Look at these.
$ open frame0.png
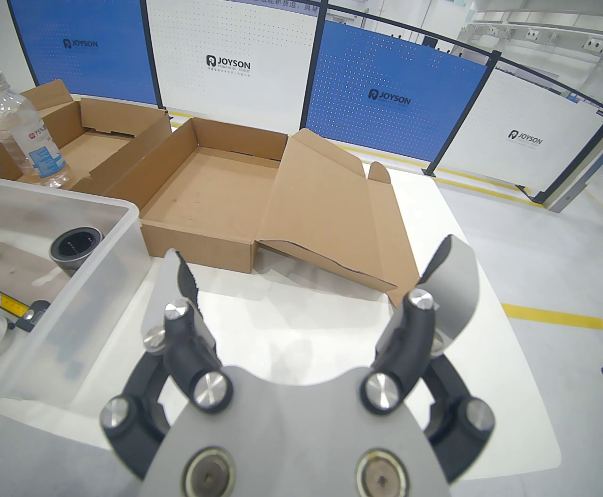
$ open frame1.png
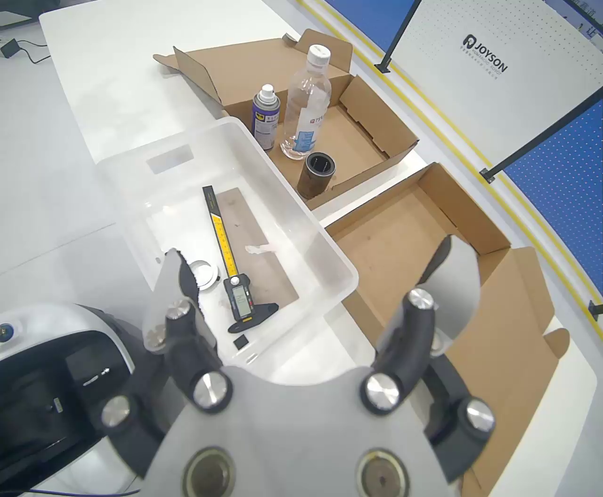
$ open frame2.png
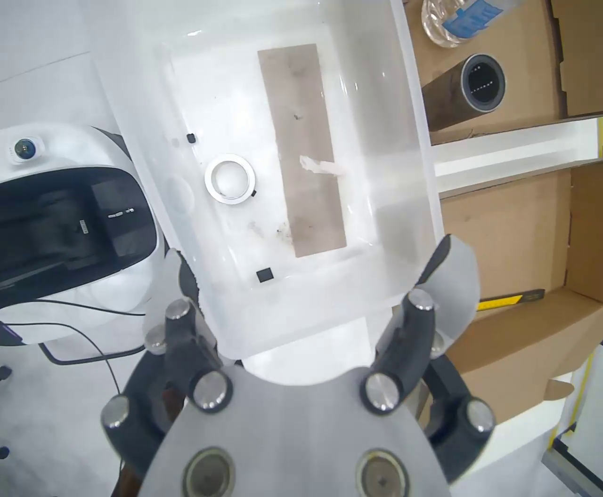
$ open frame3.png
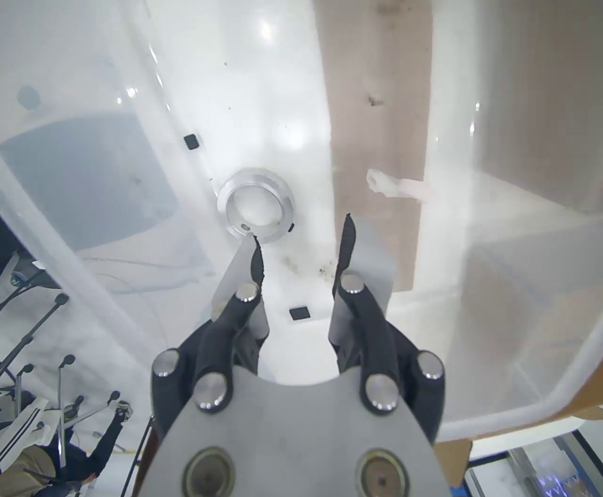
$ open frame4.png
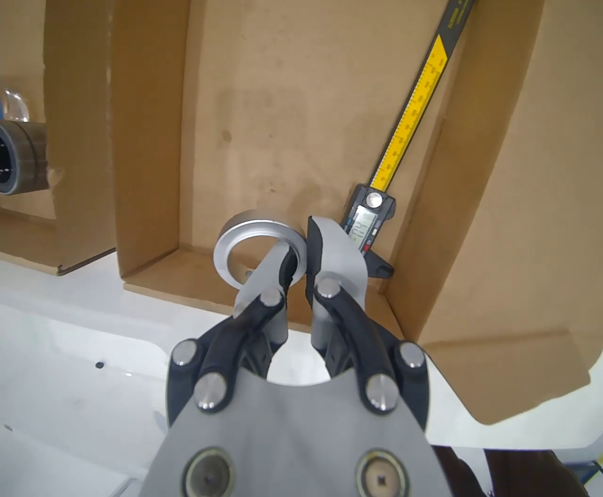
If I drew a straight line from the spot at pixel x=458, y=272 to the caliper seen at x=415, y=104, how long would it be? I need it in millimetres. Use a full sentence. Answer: The distance of the spot at pixel x=458, y=272 from the caliper seen at x=415, y=104 is about 118 mm.
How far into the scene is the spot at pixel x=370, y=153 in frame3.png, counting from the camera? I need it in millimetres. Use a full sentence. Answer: The distance between the camera and the spot at pixel x=370, y=153 in frame3.png comes out to 136 mm.
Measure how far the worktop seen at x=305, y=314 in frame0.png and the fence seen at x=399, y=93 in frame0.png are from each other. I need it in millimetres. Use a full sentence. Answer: Taking depth into account, the worktop seen at x=305, y=314 in frame0.png and the fence seen at x=399, y=93 in frame0.png are 2379 mm apart.
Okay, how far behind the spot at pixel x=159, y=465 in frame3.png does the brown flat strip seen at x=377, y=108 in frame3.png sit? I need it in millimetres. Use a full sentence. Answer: Taking the spot at pixel x=159, y=465 in frame3.png as the reference, the brown flat strip seen at x=377, y=108 in frame3.png is farther away by 79 mm.
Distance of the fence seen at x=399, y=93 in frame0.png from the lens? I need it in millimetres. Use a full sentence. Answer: Looking through the camera, the fence seen at x=399, y=93 in frame0.png is about 1983 mm away.
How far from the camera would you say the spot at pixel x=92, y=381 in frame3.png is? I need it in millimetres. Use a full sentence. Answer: The z-distance from the camera to the spot at pixel x=92, y=381 in frame3.png is 1461 mm.
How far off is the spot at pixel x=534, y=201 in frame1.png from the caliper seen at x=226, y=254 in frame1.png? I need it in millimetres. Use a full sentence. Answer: Measured point to point, the caliper seen at x=226, y=254 in frame1.png and the spot at pixel x=534, y=201 in frame1.png are 2554 mm apart.
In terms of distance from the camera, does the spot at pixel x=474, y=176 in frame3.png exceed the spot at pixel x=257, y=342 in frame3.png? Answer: yes
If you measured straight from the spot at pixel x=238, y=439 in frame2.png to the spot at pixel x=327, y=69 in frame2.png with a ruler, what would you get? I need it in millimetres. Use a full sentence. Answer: Measured point to point, the spot at pixel x=238, y=439 in frame2.png and the spot at pixel x=327, y=69 in frame2.png are 281 mm apart.
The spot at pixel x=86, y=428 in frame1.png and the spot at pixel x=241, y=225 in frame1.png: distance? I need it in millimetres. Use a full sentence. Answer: The spot at pixel x=86, y=428 in frame1.png and the spot at pixel x=241, y=225 in frame1.png sit about 770 mm from each other.
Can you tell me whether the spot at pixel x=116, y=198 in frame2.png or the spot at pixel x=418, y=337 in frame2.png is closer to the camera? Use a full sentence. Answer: Comparing how far the spot at pixel x=116, y=198 in frame2.png and the spot at pixel x=418, y=337 in frame2.png are from the camera, the nearer is the spot at pixel x=418, y=337 in frame2.png.
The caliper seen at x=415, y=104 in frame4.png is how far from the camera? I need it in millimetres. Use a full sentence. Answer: The distance between the camera and the caliper seen at x=415, y=104 in frame4.png comes out to 155 mm.
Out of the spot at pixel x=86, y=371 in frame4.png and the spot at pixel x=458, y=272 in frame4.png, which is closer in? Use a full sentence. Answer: Between the spot at pixel x=86, y=371 in frame4.png and the spot at pixel x=458, y=272 in frame4.png, the one that comes first in depth is the spot at pixel x=458, y=272 in frame4.png.
